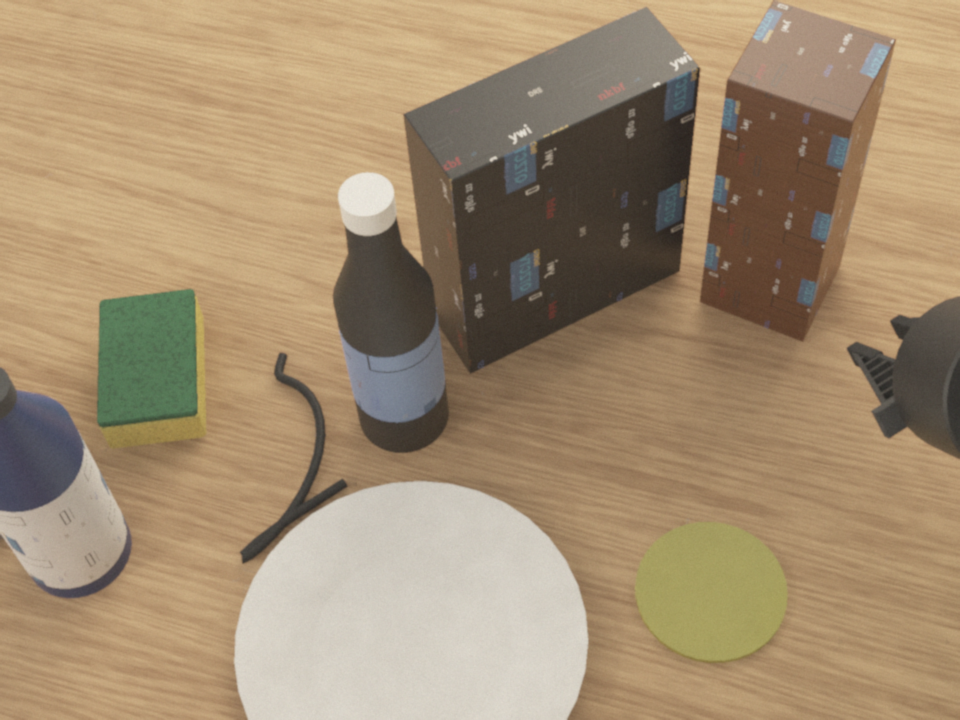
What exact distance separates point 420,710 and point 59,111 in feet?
1.85

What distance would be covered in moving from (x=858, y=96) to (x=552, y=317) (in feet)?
0.87

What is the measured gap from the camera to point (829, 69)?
2.897 ft

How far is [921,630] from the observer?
932 millimetres

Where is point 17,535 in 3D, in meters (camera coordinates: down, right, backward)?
(0.102, -0.268, -0.899)

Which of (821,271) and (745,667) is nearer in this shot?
(745,667)

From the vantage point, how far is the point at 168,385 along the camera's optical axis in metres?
1.01

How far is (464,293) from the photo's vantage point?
0.97 m

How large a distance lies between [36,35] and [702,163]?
0.54 meters

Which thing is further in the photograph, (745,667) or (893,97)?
(893,97)

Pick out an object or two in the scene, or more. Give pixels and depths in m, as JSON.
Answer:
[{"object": "sponge", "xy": [151, 369], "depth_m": 1.020}, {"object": "coaster", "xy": [711, 592], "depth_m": 0.948}]

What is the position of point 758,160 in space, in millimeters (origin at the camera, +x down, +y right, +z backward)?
(-119, 166, -924)

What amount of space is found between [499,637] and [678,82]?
34.8 cm

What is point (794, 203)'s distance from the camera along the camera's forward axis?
93.9cm

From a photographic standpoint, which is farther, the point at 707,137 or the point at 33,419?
the point at 707,137

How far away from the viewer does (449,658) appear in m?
0.93

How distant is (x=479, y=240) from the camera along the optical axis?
0.93m

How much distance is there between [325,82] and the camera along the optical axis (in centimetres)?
119.7
